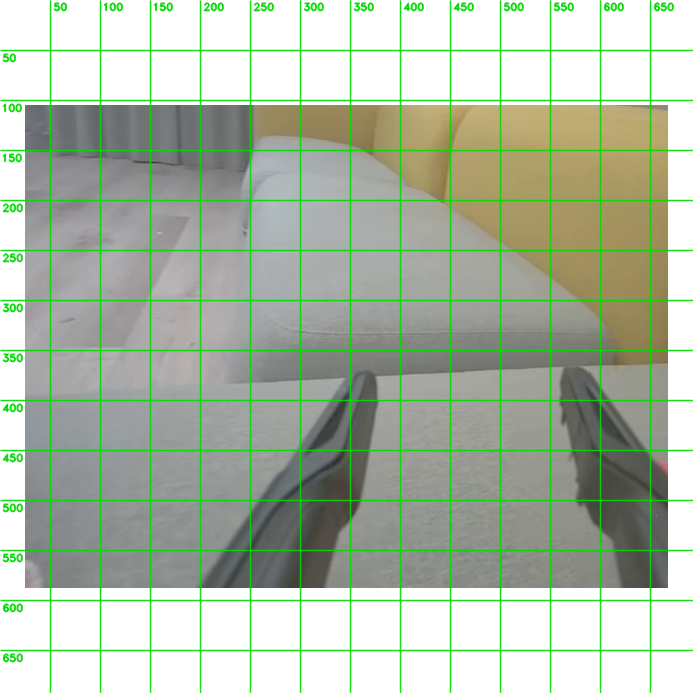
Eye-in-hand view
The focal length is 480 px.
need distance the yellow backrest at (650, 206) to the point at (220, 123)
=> 331.4 cm.
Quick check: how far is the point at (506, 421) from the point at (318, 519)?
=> 32.1 cm.
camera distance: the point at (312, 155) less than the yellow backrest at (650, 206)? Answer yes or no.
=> No.
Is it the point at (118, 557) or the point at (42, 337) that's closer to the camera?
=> The point at (118, 557).
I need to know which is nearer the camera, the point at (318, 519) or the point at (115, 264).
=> The point at (318, 519).
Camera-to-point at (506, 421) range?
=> 36.6 cm.
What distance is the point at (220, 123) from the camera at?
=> 343.3 cm.
